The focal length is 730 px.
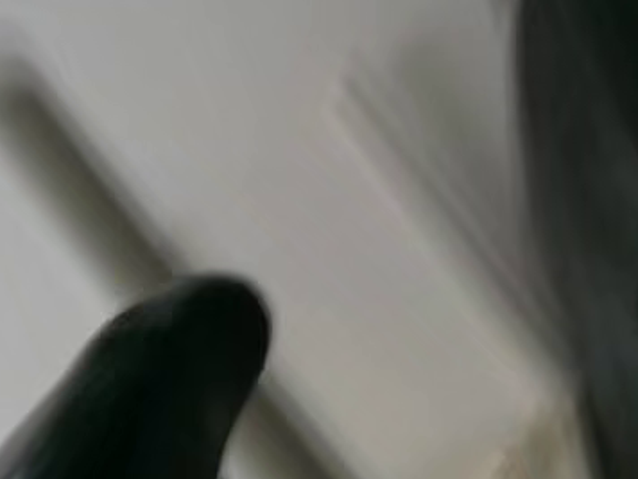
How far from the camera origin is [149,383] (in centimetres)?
7.1

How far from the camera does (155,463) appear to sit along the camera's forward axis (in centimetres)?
6.8

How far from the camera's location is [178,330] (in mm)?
79

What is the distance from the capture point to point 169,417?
0.072m

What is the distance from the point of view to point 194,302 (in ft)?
0.284

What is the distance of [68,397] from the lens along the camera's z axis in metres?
0.071

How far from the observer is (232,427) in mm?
93

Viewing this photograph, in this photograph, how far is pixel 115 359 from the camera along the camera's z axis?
0.241 feet
